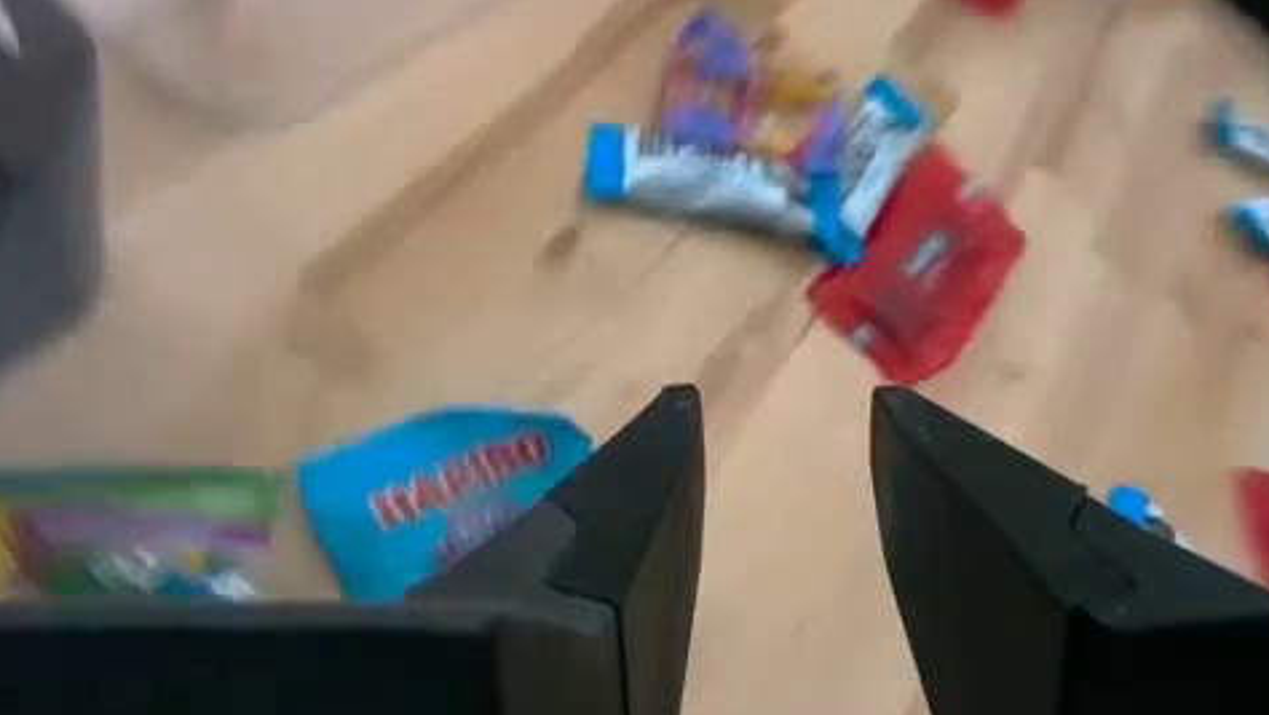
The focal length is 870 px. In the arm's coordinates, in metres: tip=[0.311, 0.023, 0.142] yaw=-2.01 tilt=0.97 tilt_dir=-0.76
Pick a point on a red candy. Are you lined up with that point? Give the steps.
Red candy: pixel (908, 301)
Where the gripper would land, going straight down: (512, 616)
Offset right in the image ~ 0.134 m
Offset up in the image ~ 0.121 m
Image right, in the arm's axes = (cos(yaw), sin(yaw)) = (cos(-2.01), sin(-2.01)) = (-0.425, -0.905)
Image up, in the arm's axes = (-sin(yaw), cos(yaw)) = (0.905, -0.425)
Move = offset right * image right + offset up * image up = 0.134 * (-0.425, -0.905) + 0.121 * (0.905, -0.425) = (0.053, -0.173) m
New position = tip + move = (0.311, 0.023) + (0.053, -0.173) = (0.364, -0.150) m
Length of the move = sqrt(0.053**2 + (-0.173)**2) = 0.181 m
Lined up (within 0.02 m)? 0.181 >= 0.02, so no
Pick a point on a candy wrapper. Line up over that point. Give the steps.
Candy wrapper: pixel (70, 531)
Where the gripper would land, going straight down: (512, 616)
Offset right in the image ~ -0.104 m
Offset up in the image ~ 0.011 m
Image right, in the arm's axes = (cos(yaw), sin(yaw)) = (cos(-2.01), sin(-2.01)) = (-0.425, -0.905)
Image up, in the arm's axes = (-sin(yaw), cos(yaw)) = (0.905, -0.425)
Move = offset right * image right + offset up * image up = -0.104 * (-0.425, -0.905) + 0.011 * (0.905, -0.425) = (0.054, 0.089) m
New position = tip + move = (0.311, 0.023) + (0.054, 0.089) = (0.365, 0.112) m
Length of the move = sqrt(0.054**2 + 0.089**2) = 0.104 m
Lined up already (within 0.02 m)? 0.104 >= 0.02, so no
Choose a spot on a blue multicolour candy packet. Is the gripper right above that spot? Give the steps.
Blue multicolour candy packet: pixel (410, 494)
Where the gripper would land, going straight down: (512, 616)
Offset right in the image ~ -0.031 m
Offset up in the image ~ 0.028 m
Image right, in the arm's axes = (cos(yaw), sin(yaw)) = (cos(-2.01), sin(-2.01)) = (-0.425, -0.905)
Image up, in the arm's axes = (-sin(yaw), cos(yaw)) = (0.905, -0.425)
Move = offset right * image right + offset up * image up = -0.031 * (-0.425, -0.905) + 0.028 * (0.905, -0.425) = (0.039, 0.016) m
New position = tip + move = (0.311, 0.023) + (0.039, 0.016) = (0.350, 0.039) m
Length of the move = sqrt(0.039**2 + 0.016**2) = 0.042 m
Lined up (within 0.02 m)? 0.042 >= 0.02, so no
